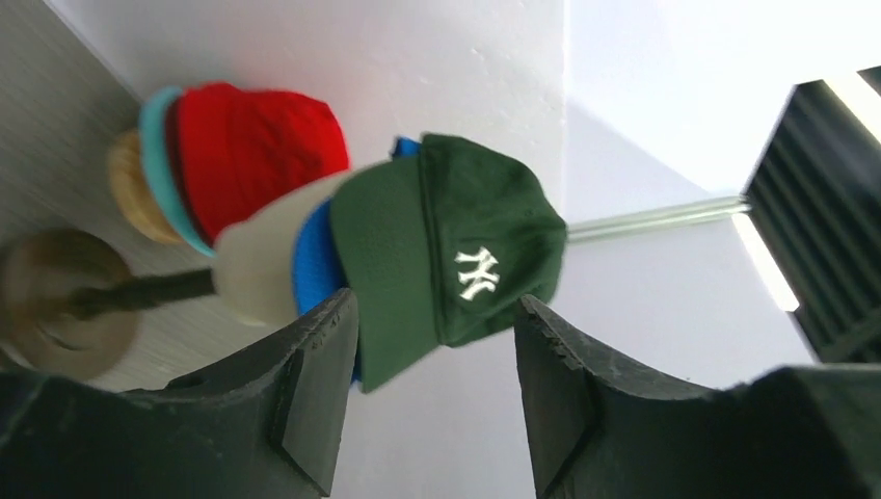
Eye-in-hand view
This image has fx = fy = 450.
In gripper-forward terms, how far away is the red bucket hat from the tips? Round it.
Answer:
33 cm
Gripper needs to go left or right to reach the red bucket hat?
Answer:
Left
